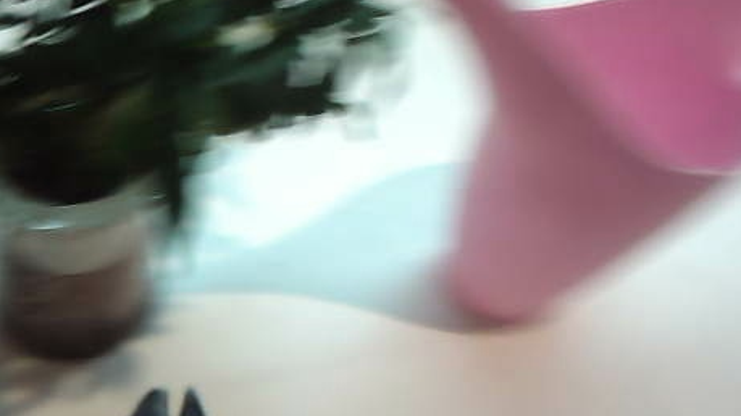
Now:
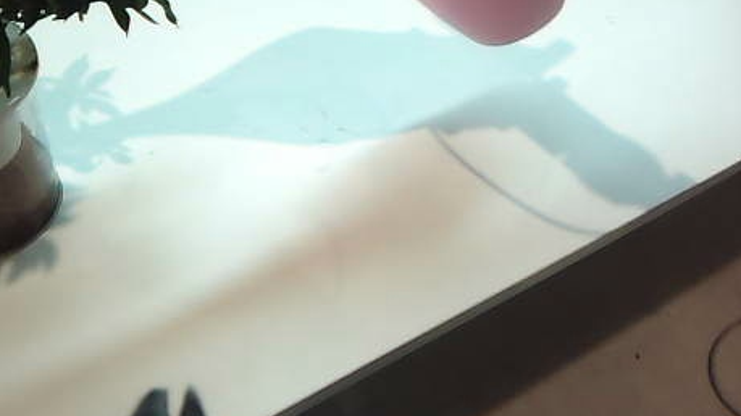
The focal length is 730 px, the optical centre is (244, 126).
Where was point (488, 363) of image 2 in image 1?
out of view
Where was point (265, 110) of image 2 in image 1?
[421, 238]
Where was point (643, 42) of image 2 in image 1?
out of view
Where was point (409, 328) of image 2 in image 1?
out of view
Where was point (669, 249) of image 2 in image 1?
out of view
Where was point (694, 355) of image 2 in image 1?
out of view
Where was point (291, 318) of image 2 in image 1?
out of view
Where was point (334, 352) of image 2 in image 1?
out of view
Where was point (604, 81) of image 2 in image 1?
out of view
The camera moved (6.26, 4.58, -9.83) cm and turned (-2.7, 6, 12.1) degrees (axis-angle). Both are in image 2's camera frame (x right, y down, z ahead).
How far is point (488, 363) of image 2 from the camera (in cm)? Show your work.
Match in image 1: out of view, so can't triangulate
Estimated depth: about 117.2 cm
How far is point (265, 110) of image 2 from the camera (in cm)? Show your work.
Match in image 1: (421, 238)
Lens distortion: small
With the camera's turn undone = (421, 238) rotated by (2.7, -6, -12.1) degrees = (357, 171)
Parallax in x = 357 - 265 = 92 px
Pixels from centre = 357 - 244 = 113 px
Depth = (focal length * move right - pixels from centre * move ahead) / parallax = (730 * 6.26 - 113 * (-9.83)) / 92 = (4569.8 - (-1110.79)) / 92 = 5680.59 / 92 = 61.7 cm
